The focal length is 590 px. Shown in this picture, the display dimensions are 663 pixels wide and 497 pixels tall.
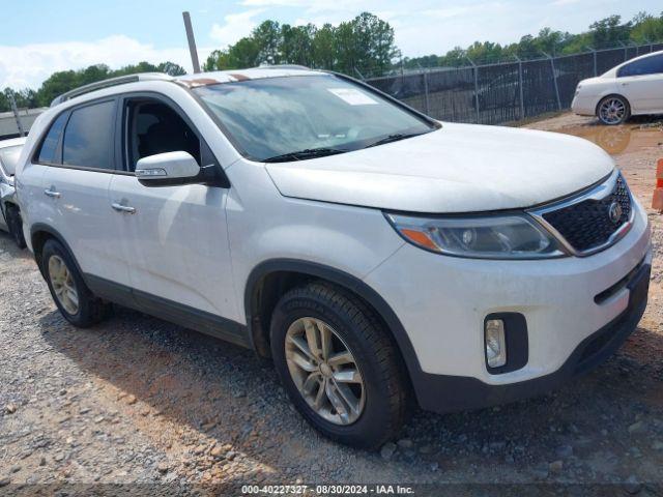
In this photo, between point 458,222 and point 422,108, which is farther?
point 422,108

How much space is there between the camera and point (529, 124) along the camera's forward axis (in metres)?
17.7

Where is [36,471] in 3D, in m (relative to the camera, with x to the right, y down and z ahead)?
(-1.53, 1.16, 3.08)

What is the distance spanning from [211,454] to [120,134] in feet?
7.00

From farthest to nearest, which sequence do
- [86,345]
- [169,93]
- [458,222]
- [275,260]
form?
[86,345] → [169,93] → [275,260] → [458,222]

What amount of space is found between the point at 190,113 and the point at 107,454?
1880mm

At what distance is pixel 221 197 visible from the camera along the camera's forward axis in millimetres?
2986

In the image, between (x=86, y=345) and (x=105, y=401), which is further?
(x=86, y=345)

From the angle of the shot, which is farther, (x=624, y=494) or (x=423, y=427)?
(x=423, y=427)

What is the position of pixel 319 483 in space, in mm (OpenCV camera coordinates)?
(-54, 1065, 2686)

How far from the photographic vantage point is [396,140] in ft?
10.9

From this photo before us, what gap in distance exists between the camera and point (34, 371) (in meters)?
4.25

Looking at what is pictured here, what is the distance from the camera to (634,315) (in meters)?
2.70

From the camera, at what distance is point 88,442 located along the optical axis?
10.7 feet

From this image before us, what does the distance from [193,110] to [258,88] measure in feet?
1.69

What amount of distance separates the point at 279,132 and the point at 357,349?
1318 mm

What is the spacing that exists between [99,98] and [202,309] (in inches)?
71.9

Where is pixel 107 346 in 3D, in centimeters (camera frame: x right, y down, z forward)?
(-172, 75, 453)

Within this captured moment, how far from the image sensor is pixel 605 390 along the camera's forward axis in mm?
3043

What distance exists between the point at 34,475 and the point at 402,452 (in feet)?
6.21

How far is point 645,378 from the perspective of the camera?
10.2ft

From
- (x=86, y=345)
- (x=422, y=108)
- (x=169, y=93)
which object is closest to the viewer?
(x=169, y=93)

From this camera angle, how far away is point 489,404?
238cm
